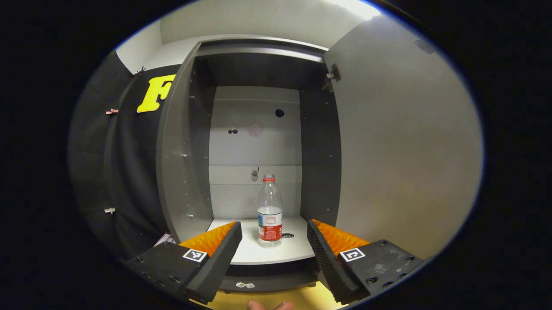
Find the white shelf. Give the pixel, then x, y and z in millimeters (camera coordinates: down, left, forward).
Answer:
(257, 253), at (290, 47, 275)

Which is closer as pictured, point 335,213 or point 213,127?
point 335,213

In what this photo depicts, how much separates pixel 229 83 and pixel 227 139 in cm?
27.4

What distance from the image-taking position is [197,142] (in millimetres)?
363

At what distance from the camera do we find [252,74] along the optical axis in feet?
1.36

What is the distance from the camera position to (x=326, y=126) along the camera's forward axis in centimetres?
36.0

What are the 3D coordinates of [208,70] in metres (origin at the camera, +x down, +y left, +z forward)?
(-0.323, 0.225, 0.345)

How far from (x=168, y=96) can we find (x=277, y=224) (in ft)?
1.33

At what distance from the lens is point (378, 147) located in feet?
0.60

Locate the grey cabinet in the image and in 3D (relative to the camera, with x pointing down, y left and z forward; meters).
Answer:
[180,139], at (-0.041, 0.209, 0.254)

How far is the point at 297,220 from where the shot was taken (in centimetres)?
50.0

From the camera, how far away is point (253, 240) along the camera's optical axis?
1.113ft

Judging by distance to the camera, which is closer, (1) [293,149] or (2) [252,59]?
(2) [252,59]

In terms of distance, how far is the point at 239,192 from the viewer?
1.632ft

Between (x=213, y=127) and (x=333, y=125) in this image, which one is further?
(x=213, y=127)

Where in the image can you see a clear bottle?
[269,211]

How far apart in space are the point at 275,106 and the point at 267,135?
0.482 ft

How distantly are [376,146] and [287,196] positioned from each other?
0.42 m

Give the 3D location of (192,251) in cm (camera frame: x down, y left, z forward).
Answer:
(7.8, 6.0, 6.3)

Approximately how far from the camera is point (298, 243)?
0.33 metres
